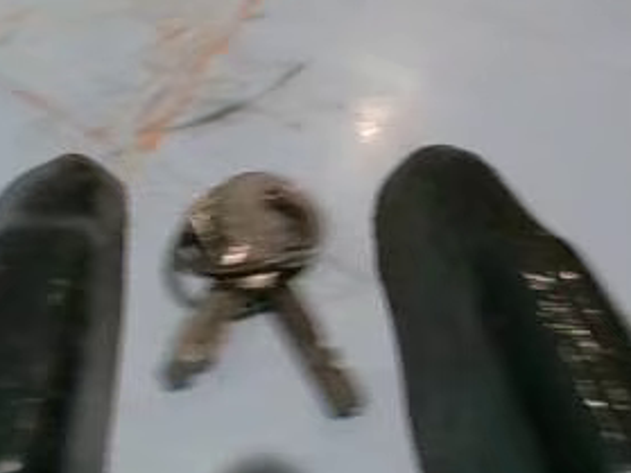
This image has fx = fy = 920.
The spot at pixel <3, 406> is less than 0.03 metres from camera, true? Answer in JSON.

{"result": false}

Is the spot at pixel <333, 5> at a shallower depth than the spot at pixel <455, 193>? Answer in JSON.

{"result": false}

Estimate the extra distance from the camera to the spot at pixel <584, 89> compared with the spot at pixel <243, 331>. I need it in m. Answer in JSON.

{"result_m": 0.075}

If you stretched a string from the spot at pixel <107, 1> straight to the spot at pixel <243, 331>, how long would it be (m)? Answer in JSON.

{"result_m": 0.103}

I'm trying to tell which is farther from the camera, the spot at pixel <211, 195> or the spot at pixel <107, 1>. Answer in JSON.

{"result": "spot at pixel <107, 1>"}

